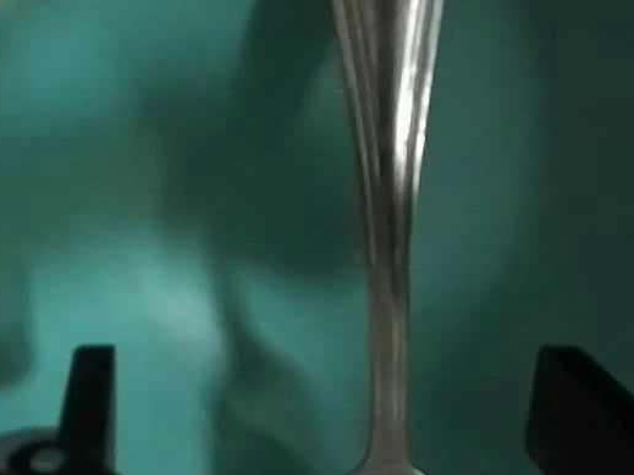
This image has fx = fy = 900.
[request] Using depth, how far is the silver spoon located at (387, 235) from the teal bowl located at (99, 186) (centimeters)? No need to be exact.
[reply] 5
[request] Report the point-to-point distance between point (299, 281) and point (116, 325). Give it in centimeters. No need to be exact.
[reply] 4
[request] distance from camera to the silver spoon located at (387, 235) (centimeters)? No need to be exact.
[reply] 16
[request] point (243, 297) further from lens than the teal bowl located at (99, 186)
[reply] yes
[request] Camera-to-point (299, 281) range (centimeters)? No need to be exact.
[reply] 20
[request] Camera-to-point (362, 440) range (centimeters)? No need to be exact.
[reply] 21
